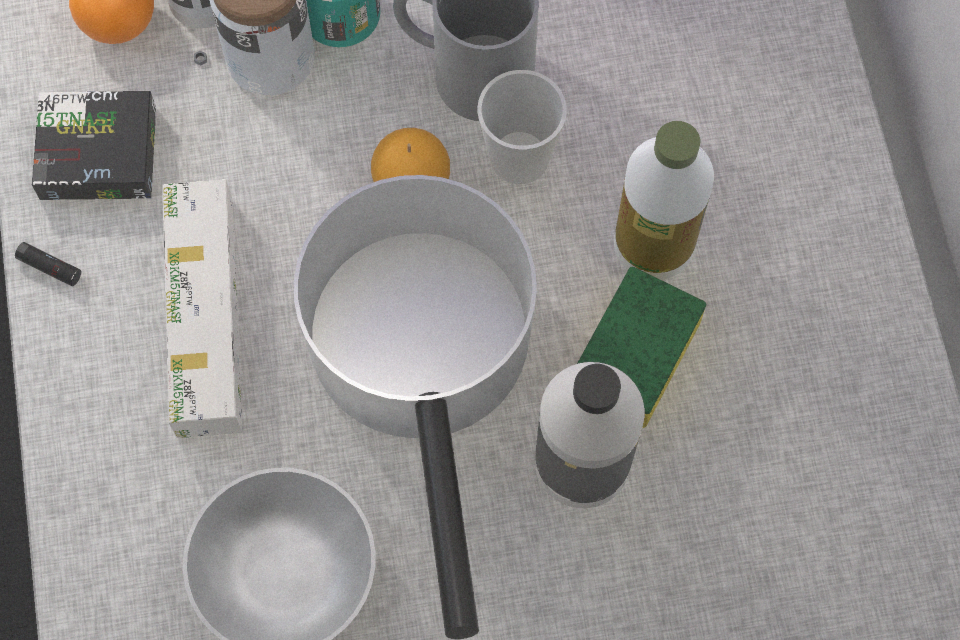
what depth is pixel 337,634 at
In m, please. Answer in a sentence.
=> The depth of pixel 337,634 is 1.24 m.
what depth is the sponge located at 646,333 at
In m, please. Answer in a sentence.
=> The depth of the sponge located at 646,333 is 1.31 m.
what depth is the bowl located at 279,558 at
In m, please. Answer in a sentence.
=> The depth of the bowl located at 279,558 is 1.29 m.
what depth is the bottle located at 664,201 at
In m, please. Answer in a sentence.
=> The depth of the bottle located at 664,201 is 1.25 m.
what depth is the battery located at 48,264 at
In m, please. Answer in a sentence.
=> The depth of the battery located at 48,264 is 1.36 m.
what depth is pixel 40,439 at
In m, please. Answer in a sentence.
=> The depth of pixel 40,439 is 1.32 m.
